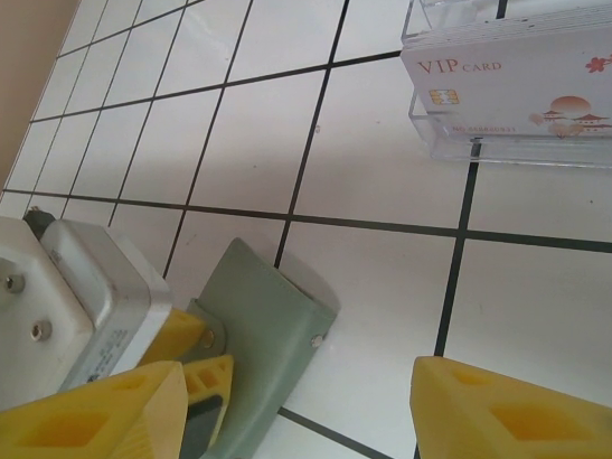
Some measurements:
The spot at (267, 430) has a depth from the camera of 0.223 metres.
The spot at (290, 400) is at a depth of 0.221 metres.
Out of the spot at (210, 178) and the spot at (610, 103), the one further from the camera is the spot at (210, 178).
